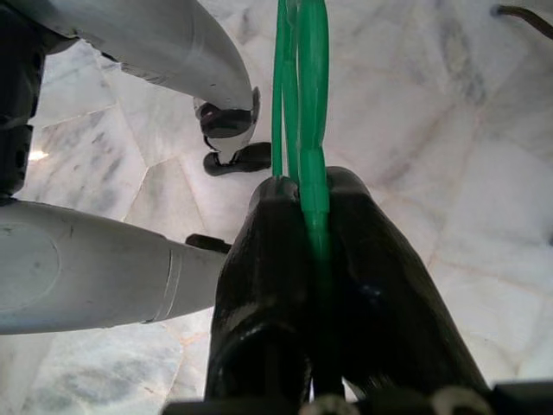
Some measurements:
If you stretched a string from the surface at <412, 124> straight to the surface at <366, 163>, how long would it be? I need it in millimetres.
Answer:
158 mm
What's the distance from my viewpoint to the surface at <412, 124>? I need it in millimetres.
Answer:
879 mm
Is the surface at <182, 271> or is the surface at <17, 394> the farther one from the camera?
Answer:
The surface at <17, 394>
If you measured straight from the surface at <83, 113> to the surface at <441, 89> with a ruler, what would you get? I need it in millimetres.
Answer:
923 mm
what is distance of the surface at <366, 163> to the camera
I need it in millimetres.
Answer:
863 mm
